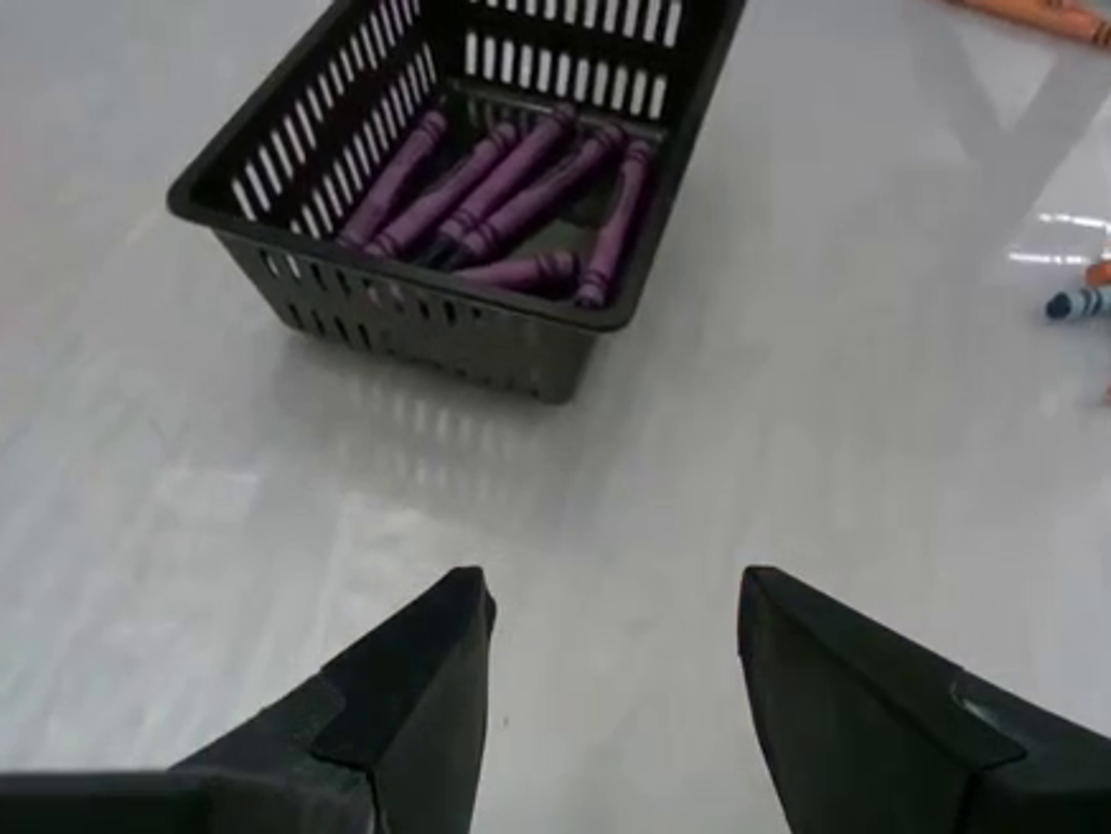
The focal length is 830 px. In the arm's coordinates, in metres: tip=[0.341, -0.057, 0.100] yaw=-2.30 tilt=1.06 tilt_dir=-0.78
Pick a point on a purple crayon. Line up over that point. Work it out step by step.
Purple crayon: pixel (364, 225)
Going straight down, the gripper lands at: (552, 813)
Offset right in the image ≈ -0.061 m
Offset up in the image ≈ 0.168 m
Image right, in the arm's axes = (cos(yaw), sin(yaw)) = (cos(-2.30), sin(-2.30)) = (-0.666, -0.746)
Image up, in the arm's axes = (-sin(yaw), cos(yaw)) = (0.746, -0.666)
Move = offset right · image right + offset up · image up = -0.061 · (-0.666, -0.746) + 0.168 · (0.746, -0.666) = (0.166, -0.066) m
Target = tip + move = (0.341, -0.057) + (0.166, -0.066) = (0.507, -0.123) m
Distance to move = √(0.166² + (-0.066)²) = 0.179 m
Already lined up (within 0.02 m)? 0.179 ≥ 0.02, so no
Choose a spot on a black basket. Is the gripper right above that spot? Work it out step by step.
Black basket: pixel (489, 59)
Going straight down, the gripper lands at: (552, 813)
Offset right in the image ≈ -0.025 m
Offset up in the image ≈ 0.242 m
Image right, in the arm's axes = (cos(yaw), sin(yaw)) = (cos(-2.30), sin(-2.30)) = (-0.666, -0.746)
Image up, in the arm's axes = (-sin(yaw), cos(yaw)) = (0.746, -0.666)
Move = offset right · image right + offset up · image up = -0.025 · (-0.666, -0.746) + 0.242 · (0.746, -0.666) = (0.197, -0.143) m
Target = tip + move = (0.341, -0.057) + (0.197, -0.143) = (0.538, -0.200) m
Distance to move = √(0.197² + (-0.143)²) = 0.243 m
Lined up (within 0.02 m)? 0.243 ≥ 0.02, so no
